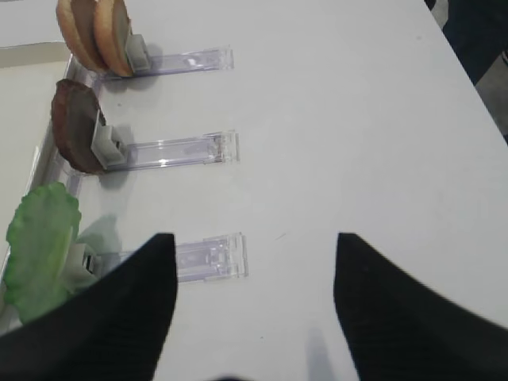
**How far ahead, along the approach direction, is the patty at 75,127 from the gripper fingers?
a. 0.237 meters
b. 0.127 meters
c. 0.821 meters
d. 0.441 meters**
a

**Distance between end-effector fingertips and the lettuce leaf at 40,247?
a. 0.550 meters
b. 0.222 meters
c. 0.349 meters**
b

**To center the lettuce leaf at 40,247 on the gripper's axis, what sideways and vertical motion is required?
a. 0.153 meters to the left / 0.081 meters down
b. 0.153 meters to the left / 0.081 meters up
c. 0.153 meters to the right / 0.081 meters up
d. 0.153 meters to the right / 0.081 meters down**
a

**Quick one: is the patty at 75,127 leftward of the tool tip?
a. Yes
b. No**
a

